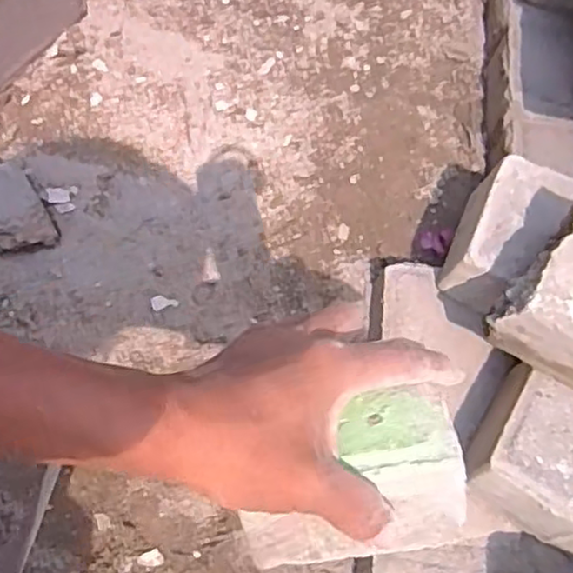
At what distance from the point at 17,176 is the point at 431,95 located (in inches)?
15.92

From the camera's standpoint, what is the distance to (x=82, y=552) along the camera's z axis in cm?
51.2

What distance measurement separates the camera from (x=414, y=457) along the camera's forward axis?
0.30m

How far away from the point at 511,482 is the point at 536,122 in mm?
337

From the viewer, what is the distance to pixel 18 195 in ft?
1.77

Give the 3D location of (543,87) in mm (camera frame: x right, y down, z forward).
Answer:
(229, -178, 639)

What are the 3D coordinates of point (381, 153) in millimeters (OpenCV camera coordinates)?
(89, -127, 669)

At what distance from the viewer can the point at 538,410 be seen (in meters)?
0.46

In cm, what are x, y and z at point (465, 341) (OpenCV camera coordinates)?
(13.6, 4.3, 53.6)

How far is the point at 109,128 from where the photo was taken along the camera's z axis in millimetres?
642

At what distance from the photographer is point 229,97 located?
0.67 metres

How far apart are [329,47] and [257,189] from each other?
18.3cm

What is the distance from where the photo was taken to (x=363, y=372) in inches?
11.96

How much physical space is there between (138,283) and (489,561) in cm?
34.5

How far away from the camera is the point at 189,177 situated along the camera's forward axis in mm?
632

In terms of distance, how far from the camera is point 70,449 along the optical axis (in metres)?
0.26

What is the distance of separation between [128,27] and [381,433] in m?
0.53
